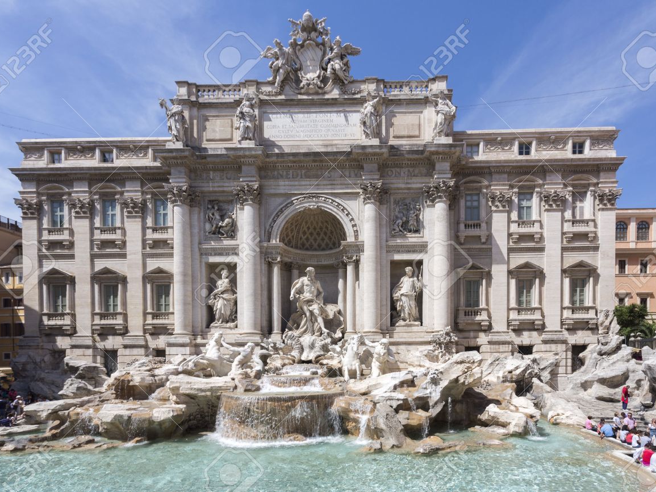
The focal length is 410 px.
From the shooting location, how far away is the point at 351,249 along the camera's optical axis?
877 inches

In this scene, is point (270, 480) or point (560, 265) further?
point (560, 265)

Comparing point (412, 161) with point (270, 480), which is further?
point (412, 161)

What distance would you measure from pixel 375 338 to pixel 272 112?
1339 cm

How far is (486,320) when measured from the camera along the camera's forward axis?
22153mm

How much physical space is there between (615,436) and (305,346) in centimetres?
1282

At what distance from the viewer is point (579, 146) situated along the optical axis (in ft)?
74.5

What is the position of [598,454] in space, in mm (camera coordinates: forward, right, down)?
(12856, 8519, 6559)

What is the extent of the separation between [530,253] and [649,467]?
42.5 feet

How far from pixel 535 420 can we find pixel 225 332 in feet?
49.2

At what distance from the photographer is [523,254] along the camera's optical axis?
22639 millimetres

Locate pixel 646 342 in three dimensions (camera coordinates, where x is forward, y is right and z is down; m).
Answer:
(24.31, 18.97, 5.73)

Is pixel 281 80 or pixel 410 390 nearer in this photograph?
pixel 410 390

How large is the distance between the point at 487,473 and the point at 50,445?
566 inches

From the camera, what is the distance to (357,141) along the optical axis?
73.2ft

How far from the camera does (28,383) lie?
72.3 ft

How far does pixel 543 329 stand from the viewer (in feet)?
73.0

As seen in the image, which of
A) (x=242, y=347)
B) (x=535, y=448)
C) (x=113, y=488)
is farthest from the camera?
(x=242, y=347)

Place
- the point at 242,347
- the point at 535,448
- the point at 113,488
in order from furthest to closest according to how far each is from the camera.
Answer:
1. the point at 242,347
2. the point at 535,448
3. the point at 113,488

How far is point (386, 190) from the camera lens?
2221 centimetres

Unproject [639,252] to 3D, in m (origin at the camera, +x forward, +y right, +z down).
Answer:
(38.70, 29.55, 0.61)

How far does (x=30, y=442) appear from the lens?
14579 mm

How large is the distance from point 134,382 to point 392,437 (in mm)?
11036
